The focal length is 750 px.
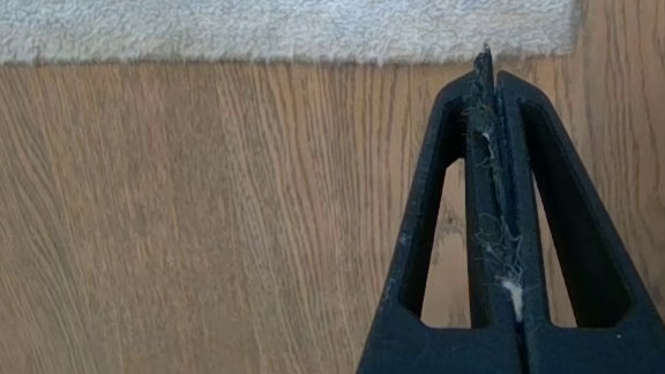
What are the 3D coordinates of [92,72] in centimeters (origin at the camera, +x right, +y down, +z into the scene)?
(-15.8, -7.7, 51.5)

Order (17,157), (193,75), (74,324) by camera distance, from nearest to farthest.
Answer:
(193,75) → (17,157) → (74,324)

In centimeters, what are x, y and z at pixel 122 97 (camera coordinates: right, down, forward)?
(-14.0, -6.1, 52.2)

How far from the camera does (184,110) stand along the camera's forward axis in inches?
20.47

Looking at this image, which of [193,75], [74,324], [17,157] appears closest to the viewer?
[193,75]

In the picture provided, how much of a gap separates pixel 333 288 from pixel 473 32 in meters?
0.232

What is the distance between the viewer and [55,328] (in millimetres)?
635

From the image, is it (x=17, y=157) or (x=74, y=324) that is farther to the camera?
(x=74, y=324)

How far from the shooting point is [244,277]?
0.582m

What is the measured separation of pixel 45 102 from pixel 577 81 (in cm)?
36.1

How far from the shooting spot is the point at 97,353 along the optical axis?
25.23 inches

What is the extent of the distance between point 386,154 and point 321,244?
89 mm

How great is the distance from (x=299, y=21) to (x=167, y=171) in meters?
0.157

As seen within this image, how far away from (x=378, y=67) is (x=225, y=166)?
0.132 m

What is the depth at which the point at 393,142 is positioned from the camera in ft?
1.677

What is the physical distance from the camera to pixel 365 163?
0.521 metres

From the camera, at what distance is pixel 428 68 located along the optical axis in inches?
19.03

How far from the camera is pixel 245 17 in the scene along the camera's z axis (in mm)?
467

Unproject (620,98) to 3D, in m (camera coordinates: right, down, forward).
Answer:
(0.191, -0.058, 0.472)

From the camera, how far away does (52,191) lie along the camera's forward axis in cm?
56.9

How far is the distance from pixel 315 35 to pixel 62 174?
0.733 feet
